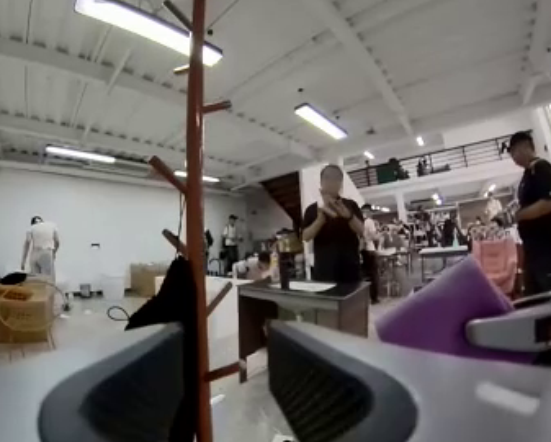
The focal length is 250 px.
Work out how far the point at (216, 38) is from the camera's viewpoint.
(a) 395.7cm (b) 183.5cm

(b) 183.5cm

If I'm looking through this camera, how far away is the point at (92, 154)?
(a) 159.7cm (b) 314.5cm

(b) 314.5cm

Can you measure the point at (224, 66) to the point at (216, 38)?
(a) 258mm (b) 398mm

(b) 398mm

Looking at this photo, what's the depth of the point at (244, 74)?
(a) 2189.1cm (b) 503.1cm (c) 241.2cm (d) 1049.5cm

(c) 241.2cm

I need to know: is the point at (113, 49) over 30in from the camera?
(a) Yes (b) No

(a) Yes

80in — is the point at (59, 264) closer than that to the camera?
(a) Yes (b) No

(b) No

